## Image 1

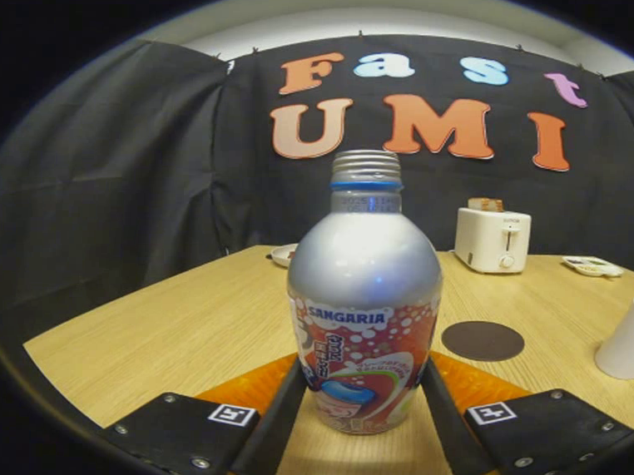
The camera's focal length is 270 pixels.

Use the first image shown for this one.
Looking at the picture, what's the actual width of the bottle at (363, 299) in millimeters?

63 millimetres

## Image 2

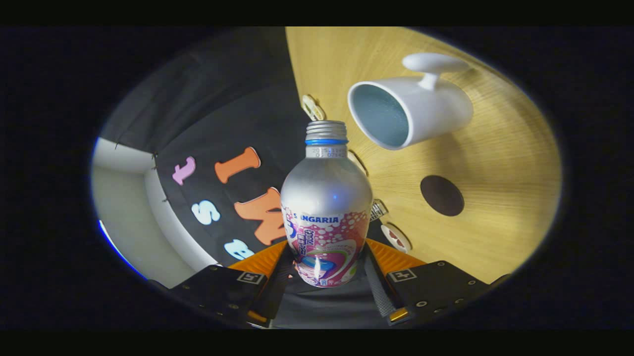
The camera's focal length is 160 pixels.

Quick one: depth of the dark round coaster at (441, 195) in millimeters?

200 millimetres

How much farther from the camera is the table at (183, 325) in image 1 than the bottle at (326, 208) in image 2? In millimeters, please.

196 millimetres

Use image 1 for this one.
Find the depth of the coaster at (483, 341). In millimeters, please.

263 millimetres

